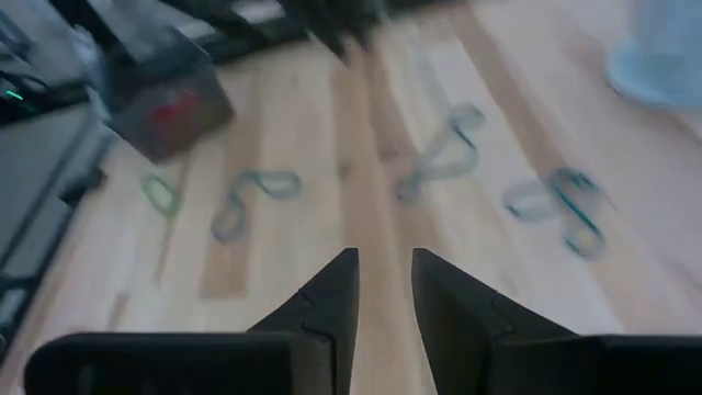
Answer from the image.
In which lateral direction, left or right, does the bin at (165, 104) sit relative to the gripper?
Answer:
Left.
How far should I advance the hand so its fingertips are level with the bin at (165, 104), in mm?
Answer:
312 mm along the approach axis.
